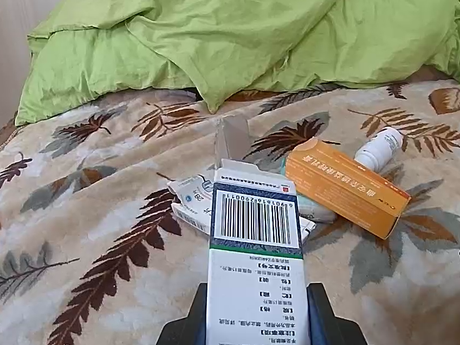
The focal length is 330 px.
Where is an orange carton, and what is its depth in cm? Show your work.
Location: (324, 175)
Edges: (288, 154), (399, 217)
Span in the image = sqrt((399 - 288)^2 + (217 - 154)^2) = 128 px
Real span ≈ 10.2 cm
Distance from the camera = focal length * real span / span in the image = 330 * 10.2 / 128 = 26.3 cm
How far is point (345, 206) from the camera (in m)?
0.255
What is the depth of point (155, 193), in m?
0.324
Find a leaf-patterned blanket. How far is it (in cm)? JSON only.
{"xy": [60, 260], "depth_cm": 25.4}
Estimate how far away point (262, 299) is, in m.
0.104
